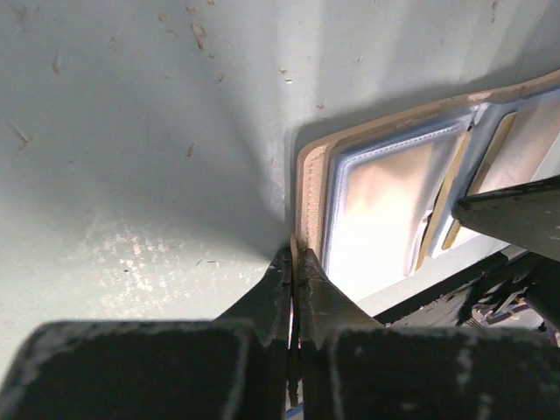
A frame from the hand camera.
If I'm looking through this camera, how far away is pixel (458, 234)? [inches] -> 8.1 inches.
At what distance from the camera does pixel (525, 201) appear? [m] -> 0.150 metres.
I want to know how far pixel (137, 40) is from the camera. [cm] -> 7.8 centimetres.
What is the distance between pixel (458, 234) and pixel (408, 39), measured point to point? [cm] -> 13.1 centimetres.
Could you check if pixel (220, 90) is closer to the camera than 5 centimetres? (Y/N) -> N.
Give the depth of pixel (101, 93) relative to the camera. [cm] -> 8.2 centimetres.
